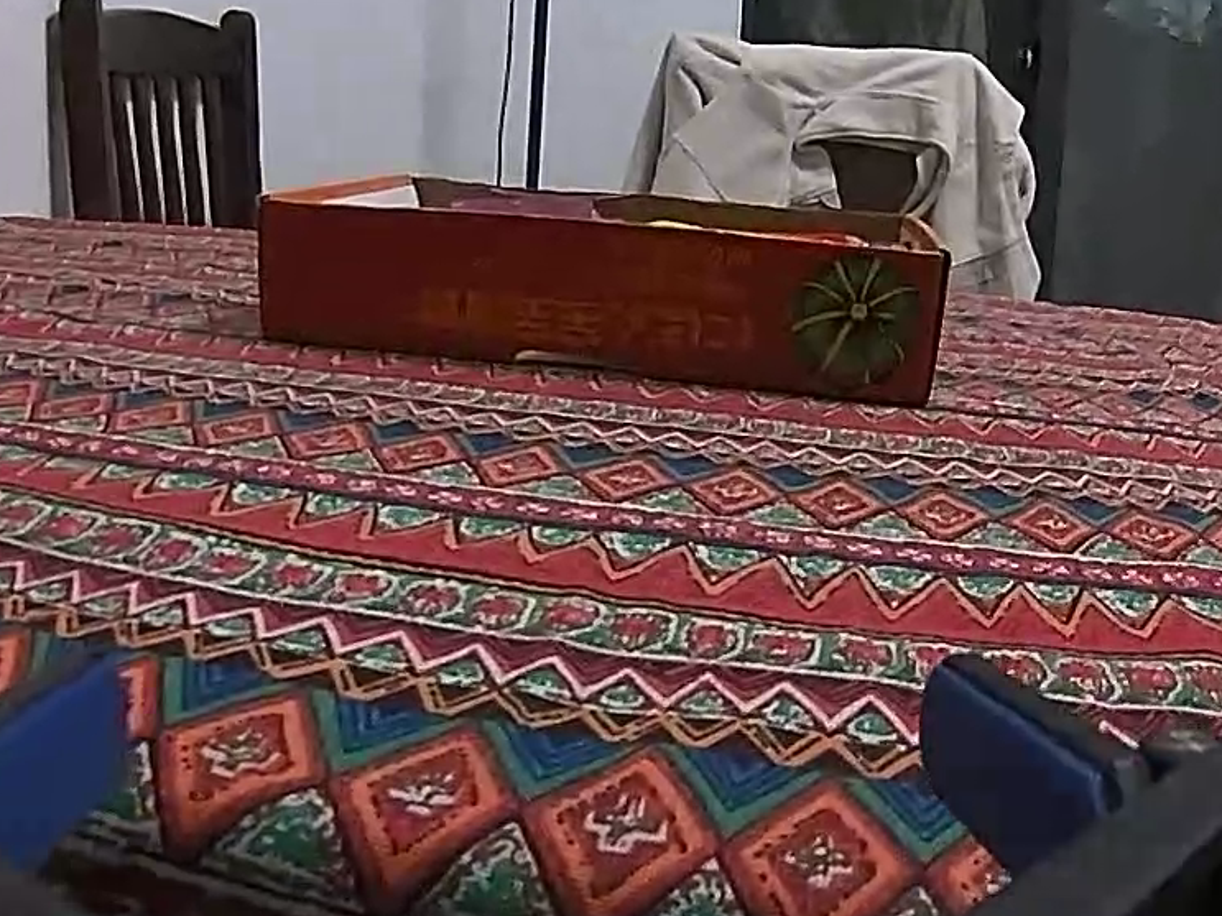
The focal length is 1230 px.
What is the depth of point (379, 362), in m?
0.548
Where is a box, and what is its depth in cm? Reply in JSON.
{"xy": [757, 296], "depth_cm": 52.7}
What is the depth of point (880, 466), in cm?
42.7
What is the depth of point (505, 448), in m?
0.429
